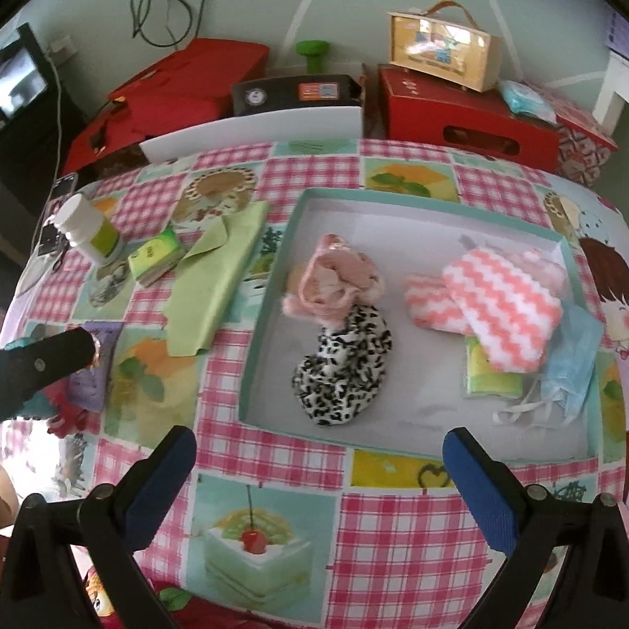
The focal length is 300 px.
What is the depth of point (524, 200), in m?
0.281
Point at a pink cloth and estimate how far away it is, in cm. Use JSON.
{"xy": [339, 278], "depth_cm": 20.5}
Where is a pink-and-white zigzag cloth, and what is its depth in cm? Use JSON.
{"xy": [514, 315], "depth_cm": 16.3}
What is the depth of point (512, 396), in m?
0.186
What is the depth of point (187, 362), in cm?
24.7
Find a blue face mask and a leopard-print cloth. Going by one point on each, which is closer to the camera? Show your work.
Blue face mask: at (562, 381), depth ≈ 17.1 cm
Leopard-print cloth: at (336, 381), depth ≈ 19.6 cm
Compare the depths: 17.1 < 19.6
Answer: blue face mask
